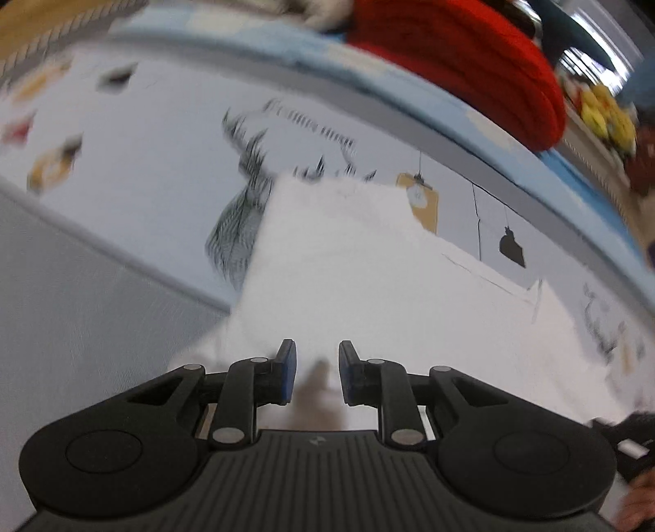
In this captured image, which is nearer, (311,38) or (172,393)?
(172,393)

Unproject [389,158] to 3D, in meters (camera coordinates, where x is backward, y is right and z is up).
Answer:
(-0.364, 0.089, 0.147)

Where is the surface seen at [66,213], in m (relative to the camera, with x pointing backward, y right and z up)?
(-0.200, -0.229, 0.055)

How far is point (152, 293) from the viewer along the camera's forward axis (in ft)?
0.66

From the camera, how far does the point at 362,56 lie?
474 mm

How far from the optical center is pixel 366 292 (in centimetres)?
26.0

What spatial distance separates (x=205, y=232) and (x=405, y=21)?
1.896ft

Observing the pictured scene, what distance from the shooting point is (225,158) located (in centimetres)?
28.0

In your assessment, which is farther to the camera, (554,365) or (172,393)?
(554,365)

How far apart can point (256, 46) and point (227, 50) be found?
0.164 feet

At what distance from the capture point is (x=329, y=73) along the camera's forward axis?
0.42m

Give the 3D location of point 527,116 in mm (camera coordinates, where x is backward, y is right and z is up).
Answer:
(-510, 474, 362)

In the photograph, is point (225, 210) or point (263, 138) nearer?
point (225, 210)

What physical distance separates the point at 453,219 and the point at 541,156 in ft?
1.89

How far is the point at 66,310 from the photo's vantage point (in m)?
0.17

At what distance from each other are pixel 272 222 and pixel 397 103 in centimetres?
34.3

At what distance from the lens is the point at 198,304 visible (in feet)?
0.69

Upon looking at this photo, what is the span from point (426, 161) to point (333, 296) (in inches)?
10.48

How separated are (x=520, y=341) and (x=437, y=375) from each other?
0.948 ft

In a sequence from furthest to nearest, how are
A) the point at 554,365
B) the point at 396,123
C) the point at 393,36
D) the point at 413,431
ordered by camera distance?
the point at 393,36 → the point at 396,123 → the point at 554,365 → the point at 413,431

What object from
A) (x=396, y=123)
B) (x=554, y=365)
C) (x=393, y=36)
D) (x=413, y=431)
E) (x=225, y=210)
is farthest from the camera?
(x=393, y=36)

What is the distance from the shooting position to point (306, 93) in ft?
1.25

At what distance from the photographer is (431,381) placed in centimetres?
9.2
